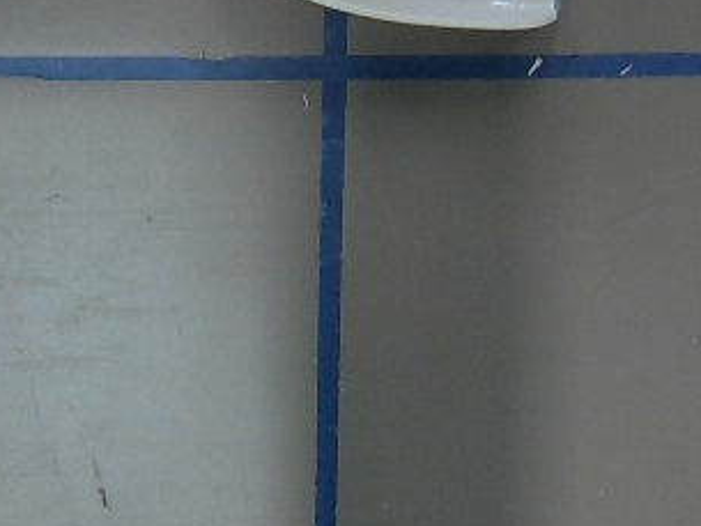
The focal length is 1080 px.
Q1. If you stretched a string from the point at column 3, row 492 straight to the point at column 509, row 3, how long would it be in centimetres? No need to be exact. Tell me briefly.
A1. It comes to 31 cm.

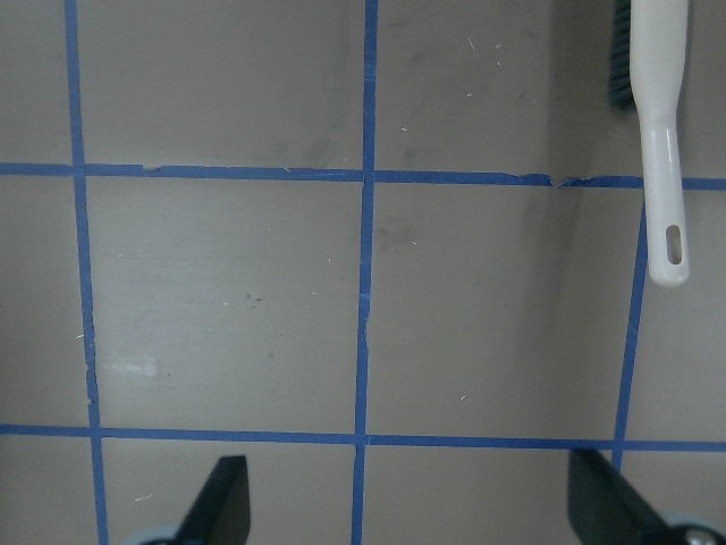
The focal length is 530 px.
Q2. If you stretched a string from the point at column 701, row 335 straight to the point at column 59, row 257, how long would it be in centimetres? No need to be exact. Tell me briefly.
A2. It comes to 57 cm.

